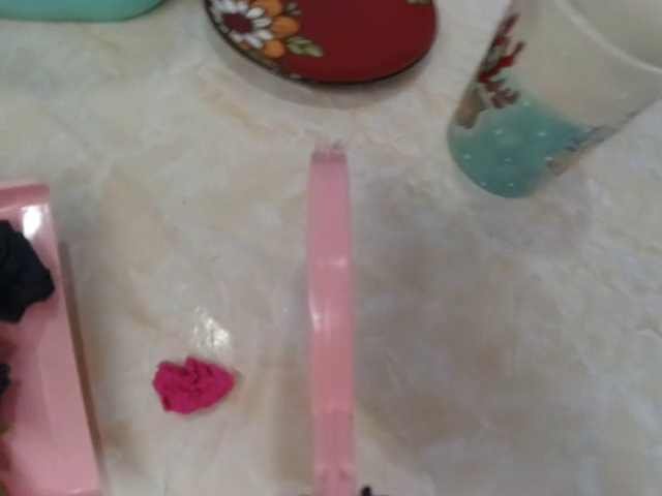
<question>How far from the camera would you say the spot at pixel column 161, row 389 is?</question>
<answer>23.6 centimetres.</answer>
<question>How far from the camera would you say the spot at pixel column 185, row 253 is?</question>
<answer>26.8 centimetres.</answer>
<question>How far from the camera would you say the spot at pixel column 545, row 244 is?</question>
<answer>31.1 centimetres.</answer>
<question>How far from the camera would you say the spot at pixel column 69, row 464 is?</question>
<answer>19.8 centimetres.</answer>
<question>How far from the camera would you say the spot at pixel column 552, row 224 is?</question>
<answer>31.8 centimetres.</answer>
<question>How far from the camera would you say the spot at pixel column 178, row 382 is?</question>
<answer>23.7 centimetres.</answer>
